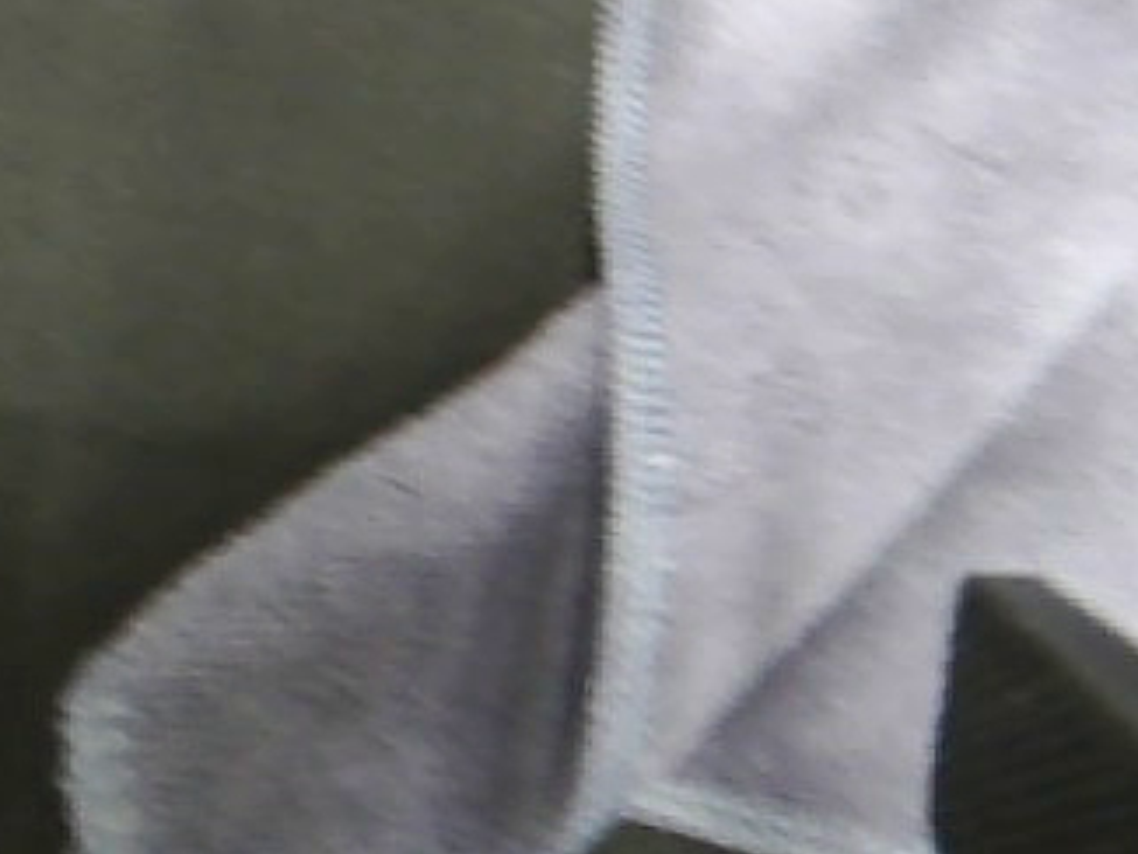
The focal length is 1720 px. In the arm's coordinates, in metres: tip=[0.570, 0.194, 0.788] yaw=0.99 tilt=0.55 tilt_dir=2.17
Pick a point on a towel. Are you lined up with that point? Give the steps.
Towel: pixel (1073, 82)
Spot straight below the gripper: (276, 639)
Offset right in the image ~ 0.092 m
Offset up in the image ~ 0.064 m
Image right, in the arm's axes = (cos(yaw), sin(yaw)) = (cos(0.99), sin(0.99)) = (0.549, 0.836)
Image up, in the arm's axes = (-sin(yaw), cos(yaw)) = (-0.836, 0.549)
Move = offset right * image right + offset up * image up = 0.092 * (0.549, 0.836) + 0.064 * (-0.836, 0.549) = (-0.003, 0.112) m
Target = tip + move = (0.570, 0.194) + (-0.003, 0.112) = (0.567, 0.306) m
Distance to move = sqrt((-0.003)**2 + 0.112**2) = 0.112 m
Lined up (within 0.02 m)? 0.112 >= 0.02, so no
